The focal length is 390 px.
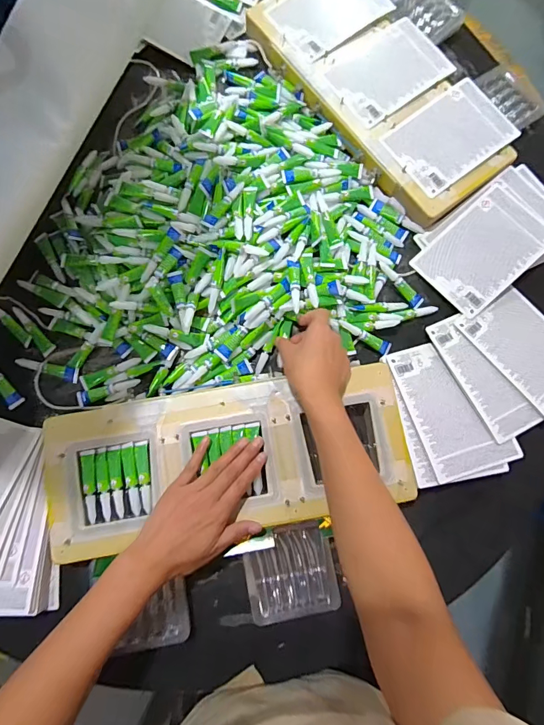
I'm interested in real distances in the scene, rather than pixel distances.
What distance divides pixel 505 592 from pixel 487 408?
105.1cm

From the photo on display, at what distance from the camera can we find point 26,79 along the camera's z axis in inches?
15.45

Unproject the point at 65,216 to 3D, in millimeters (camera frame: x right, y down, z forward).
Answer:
(-286, -203, 543)

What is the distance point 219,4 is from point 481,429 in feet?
2.50

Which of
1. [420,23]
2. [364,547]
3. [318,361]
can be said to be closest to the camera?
[364,547]

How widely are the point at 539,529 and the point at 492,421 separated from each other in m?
0.97

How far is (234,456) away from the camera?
453 millimetres

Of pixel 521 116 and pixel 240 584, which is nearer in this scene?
pixel 240 584

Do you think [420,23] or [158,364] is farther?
[420,23]

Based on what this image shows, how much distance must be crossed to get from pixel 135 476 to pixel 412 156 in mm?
558

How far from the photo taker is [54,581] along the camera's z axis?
1.539 ft

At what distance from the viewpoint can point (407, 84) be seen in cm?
56.3

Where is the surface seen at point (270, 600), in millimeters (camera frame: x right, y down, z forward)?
(-2, 282, 463)

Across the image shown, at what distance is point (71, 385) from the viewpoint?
1.678 feet

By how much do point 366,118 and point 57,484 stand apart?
0.63 metres

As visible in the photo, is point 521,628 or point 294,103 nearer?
point 294,103

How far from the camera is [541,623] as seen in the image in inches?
43.63

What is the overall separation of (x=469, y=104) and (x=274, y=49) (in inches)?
11.61

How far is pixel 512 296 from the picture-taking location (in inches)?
21.50

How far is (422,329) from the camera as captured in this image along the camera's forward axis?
1.752 feet

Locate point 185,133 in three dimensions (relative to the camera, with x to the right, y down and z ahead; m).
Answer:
(-0.123, -0.325, 0.556)

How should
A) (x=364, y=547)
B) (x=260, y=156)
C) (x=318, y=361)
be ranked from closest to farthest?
(x=364, y=547), (x=318, y=361), (x=260, y=156)

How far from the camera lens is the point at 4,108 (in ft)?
1.28
